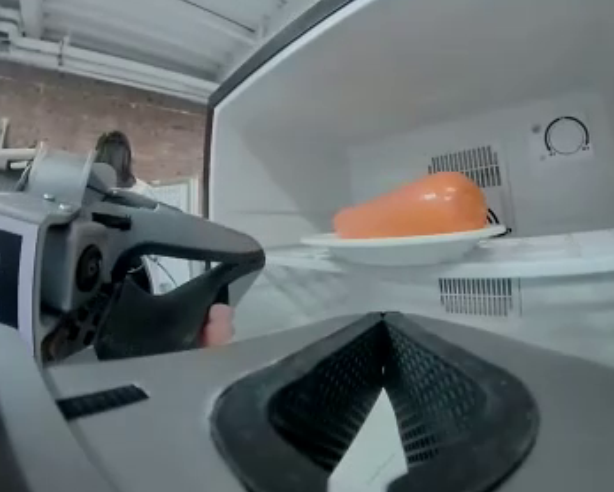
What's the distance to the vent grille near (464, 165) from the camera position? Tell me briefly.

About 25.4 centimeters.

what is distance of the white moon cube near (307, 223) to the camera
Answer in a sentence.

No white moon cube in view, so I can't say.

At which pixel can you see a round dial, and how far away, in cm?

(567, 138), 16.2 centimeters

